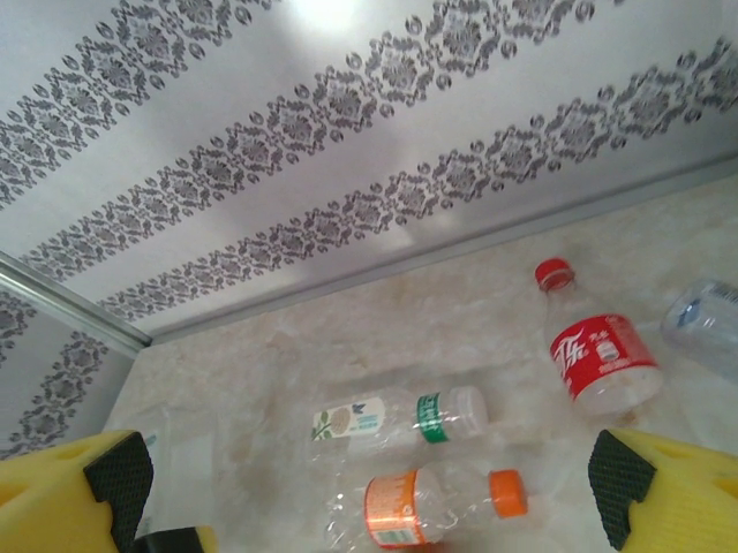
Q: how far do the fingers have to go forward to get to the bottle seen at <611, 373>
Report lengths in cm. Tell me briefly.
A: Close to 17.0 centimetres.
Q: Would you say the bottle seen at <611, 373> is left or right of the gripper? Tell me briefly.
A: right
